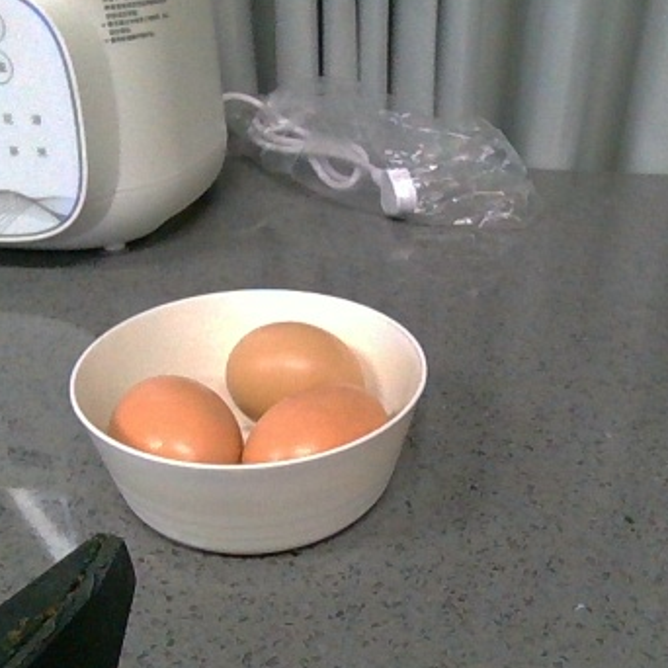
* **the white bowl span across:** 0.103 m.
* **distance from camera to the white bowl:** 0.230 m.
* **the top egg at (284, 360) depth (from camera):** 0.281 m.
